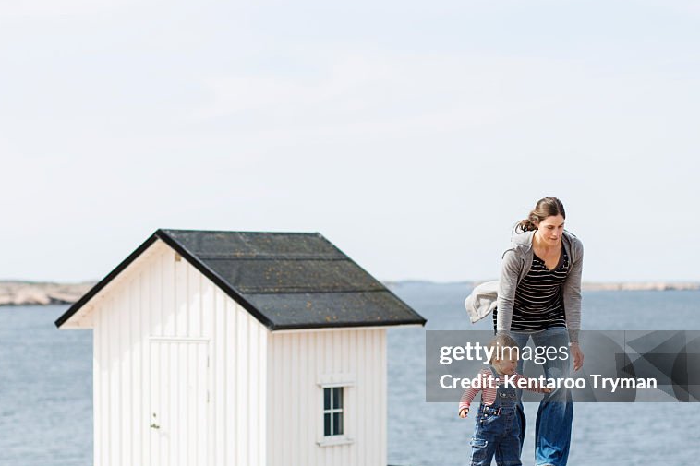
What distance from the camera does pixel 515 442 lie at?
11020 mm

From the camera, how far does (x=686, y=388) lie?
11.7m

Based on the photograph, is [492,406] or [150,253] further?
[150,253]

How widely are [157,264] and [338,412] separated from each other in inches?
125

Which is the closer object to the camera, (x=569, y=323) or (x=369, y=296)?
(x=569, y=323)

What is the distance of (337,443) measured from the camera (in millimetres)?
16565

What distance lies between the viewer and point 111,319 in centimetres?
1728

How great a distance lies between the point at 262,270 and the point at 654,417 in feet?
159

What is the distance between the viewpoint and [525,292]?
10590 mm

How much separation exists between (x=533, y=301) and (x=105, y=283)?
26.7 feet

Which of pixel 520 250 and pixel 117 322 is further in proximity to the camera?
pixel 117 322

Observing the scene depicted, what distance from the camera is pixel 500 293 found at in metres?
10.5

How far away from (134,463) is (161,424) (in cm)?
76

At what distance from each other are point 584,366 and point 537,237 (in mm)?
1501

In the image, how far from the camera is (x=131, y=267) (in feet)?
55.6

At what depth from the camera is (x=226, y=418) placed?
16055mm

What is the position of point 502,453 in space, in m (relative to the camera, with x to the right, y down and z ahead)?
(1.35, 1.95, 11.00)

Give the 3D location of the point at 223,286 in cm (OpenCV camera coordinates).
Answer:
(-163, 69, 1603)

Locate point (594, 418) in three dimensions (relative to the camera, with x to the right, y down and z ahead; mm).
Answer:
(11649, 8854, 59382)

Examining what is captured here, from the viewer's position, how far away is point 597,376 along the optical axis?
11.2 metres

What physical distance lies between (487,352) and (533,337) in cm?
42
